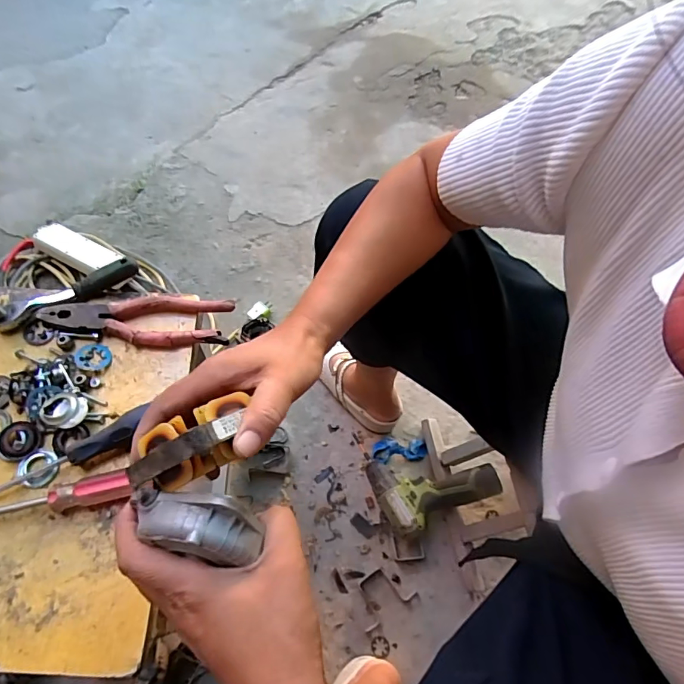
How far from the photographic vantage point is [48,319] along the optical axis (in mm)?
422

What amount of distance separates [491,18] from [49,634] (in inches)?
75.18

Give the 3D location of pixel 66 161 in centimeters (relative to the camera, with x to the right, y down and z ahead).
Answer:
(-73.7, -47.8, 113.0)

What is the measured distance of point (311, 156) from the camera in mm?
1195

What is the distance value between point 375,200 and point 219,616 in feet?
1.079

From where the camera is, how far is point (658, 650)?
0.275 meters

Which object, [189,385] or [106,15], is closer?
[189,385]

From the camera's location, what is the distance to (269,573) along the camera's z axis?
248 mm

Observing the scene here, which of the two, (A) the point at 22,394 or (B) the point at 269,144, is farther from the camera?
(B) the point at 269,144

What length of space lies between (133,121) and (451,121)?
0.901 m

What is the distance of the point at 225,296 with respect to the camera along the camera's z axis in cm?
98.5

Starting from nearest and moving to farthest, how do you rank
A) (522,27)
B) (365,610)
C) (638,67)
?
(638,67) < (365,610) < (522,27)

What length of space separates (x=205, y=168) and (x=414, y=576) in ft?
3.420

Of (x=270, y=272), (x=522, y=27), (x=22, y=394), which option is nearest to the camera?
(x=22, y=394)

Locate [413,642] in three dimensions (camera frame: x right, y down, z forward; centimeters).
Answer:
(10.8, 47.6, 71.9)

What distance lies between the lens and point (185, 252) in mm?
1031

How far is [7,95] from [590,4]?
1.869 m

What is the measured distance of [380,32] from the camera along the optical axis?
1512 millimetres

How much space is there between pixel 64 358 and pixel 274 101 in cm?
114.5

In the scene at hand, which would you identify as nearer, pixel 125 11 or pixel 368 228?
pixel 368 228

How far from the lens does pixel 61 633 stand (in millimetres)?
314

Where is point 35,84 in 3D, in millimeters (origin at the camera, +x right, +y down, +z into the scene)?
(-915, -762, 1255)

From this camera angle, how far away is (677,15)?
205mm
